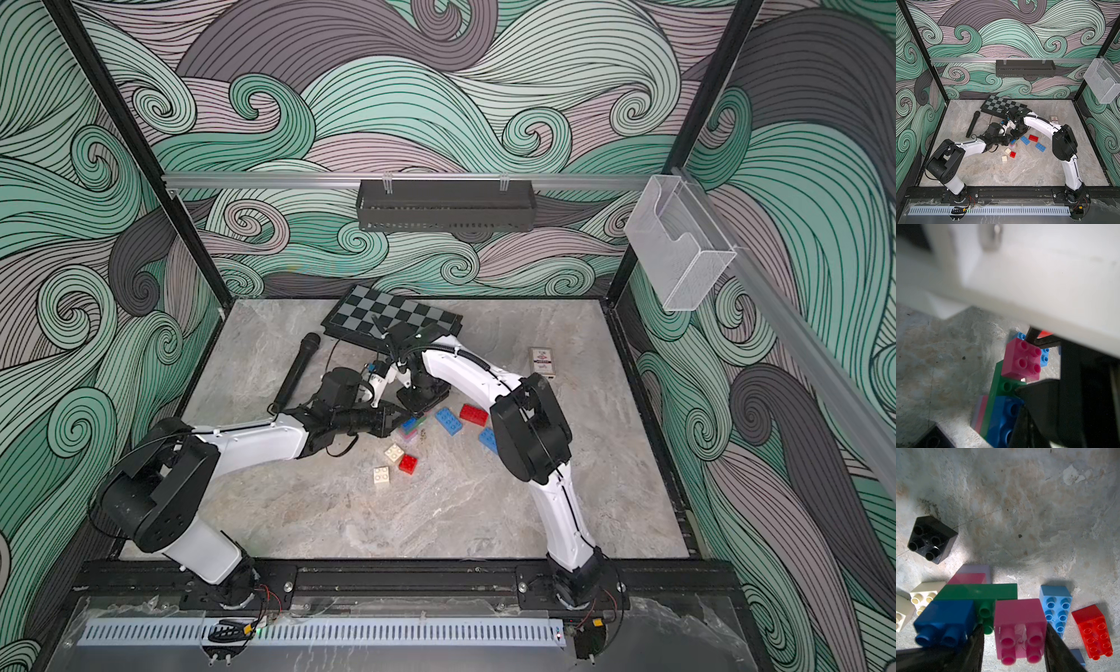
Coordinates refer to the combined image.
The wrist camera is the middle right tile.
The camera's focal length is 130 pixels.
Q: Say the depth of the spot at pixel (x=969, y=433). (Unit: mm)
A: That's 146mm.
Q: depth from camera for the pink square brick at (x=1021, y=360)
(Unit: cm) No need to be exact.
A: That's 11cm.
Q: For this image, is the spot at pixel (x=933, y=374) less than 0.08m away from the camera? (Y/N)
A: N
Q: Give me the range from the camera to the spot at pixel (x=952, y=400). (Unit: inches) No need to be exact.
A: The camera is 6in from the spot at pixel (x=952, y=400).
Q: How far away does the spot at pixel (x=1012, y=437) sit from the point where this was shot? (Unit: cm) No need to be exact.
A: It's about 6cm away.
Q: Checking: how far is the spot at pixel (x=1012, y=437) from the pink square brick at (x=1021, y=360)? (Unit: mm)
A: Roughly 51mm in a straight line.
